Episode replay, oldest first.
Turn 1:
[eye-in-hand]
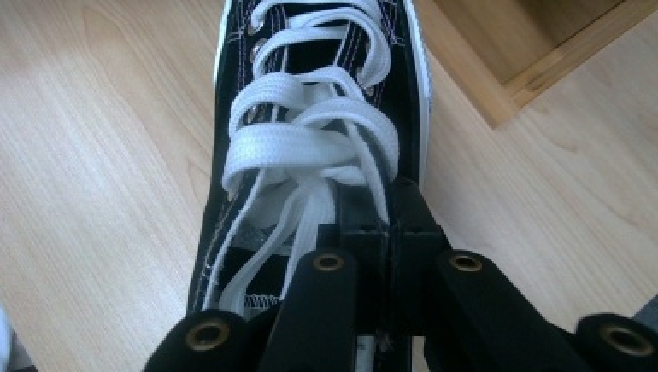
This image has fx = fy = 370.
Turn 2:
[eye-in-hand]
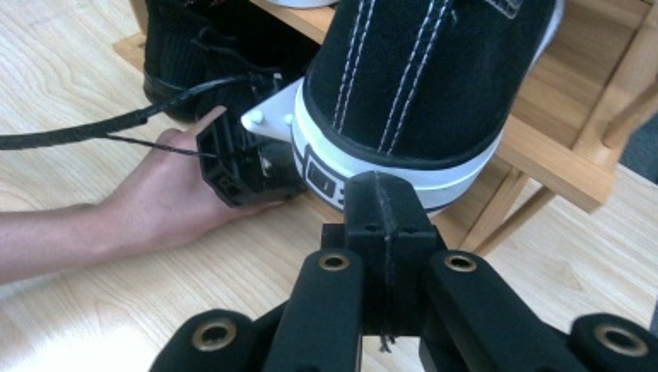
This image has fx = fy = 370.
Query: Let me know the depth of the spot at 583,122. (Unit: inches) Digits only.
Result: 7.4
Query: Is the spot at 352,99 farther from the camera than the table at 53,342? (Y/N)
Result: N
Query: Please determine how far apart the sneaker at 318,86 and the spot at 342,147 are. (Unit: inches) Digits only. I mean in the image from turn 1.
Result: 1.0
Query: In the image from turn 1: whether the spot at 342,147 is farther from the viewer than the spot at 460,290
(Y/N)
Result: Y
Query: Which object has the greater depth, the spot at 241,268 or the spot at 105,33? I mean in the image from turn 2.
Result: spot at 105,33
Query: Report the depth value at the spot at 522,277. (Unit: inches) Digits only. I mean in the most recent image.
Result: 13.5
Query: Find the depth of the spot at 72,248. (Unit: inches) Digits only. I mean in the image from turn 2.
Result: 9.8
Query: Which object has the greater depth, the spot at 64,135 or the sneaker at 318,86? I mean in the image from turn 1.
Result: spot at 64,135
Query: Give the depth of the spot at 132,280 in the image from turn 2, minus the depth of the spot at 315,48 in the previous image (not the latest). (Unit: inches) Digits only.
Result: 7.0
